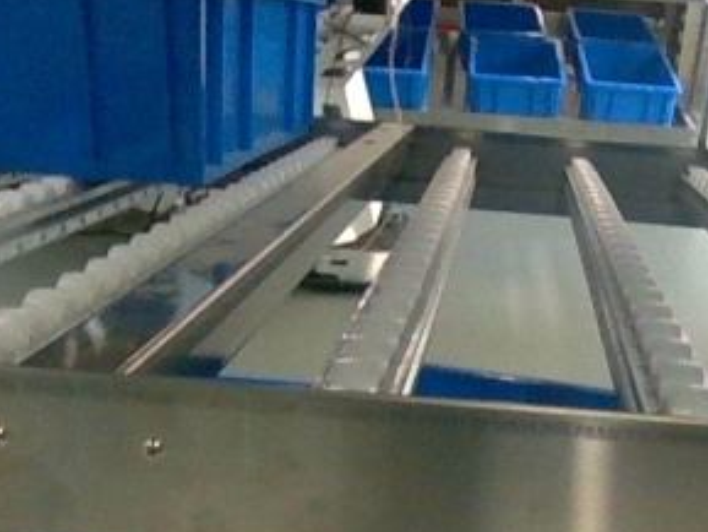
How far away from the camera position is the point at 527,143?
1.250 metres

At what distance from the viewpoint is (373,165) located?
1019 millimetres

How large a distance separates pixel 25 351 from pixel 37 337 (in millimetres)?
18

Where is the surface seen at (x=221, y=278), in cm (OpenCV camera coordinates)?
(-6.2, 0.7, 49.4)

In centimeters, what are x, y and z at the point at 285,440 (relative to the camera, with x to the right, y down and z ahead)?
(-2.4, 6.1, 34.6)

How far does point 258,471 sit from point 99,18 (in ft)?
1.920

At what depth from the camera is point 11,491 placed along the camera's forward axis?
1.210 feet

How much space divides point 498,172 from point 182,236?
2.029 ft

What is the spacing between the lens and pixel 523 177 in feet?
4.072

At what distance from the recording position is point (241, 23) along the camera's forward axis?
0.928m

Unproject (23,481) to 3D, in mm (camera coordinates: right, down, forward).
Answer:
(-118, 78, 367)

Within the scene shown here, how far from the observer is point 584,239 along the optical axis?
81.9 centimetres

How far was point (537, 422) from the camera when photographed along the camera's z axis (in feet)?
1.075

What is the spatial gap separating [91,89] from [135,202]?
0.312ft

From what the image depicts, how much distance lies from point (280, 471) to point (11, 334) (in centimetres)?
17.6

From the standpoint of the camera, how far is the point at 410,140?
1.232 m

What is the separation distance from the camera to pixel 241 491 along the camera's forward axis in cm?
35.4

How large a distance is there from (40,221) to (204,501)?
0.499 m
